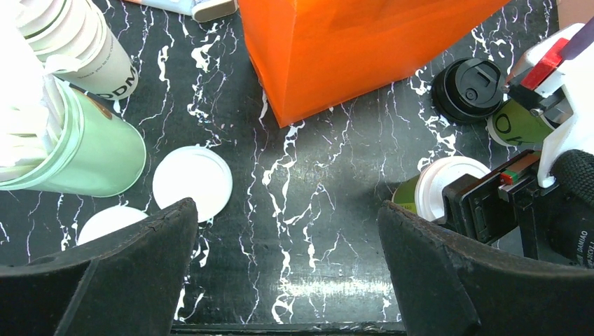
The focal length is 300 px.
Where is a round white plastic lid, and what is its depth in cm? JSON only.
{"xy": [192, 173], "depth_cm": 37.0}
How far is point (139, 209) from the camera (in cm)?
38.9
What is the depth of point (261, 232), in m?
0.39
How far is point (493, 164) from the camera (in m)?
0.42
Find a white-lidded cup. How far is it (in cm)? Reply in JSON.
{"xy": [417, 195], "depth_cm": 30.3}
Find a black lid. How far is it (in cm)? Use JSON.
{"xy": [466, 94], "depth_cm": 39.7}
